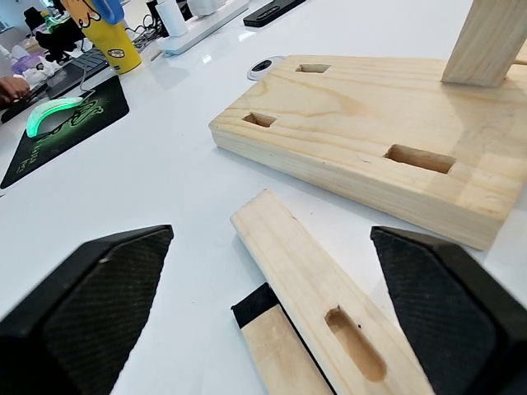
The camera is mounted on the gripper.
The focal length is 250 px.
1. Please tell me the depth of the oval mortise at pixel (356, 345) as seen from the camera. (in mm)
~110 millimeters
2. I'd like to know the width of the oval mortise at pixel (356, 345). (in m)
~0.010 meters
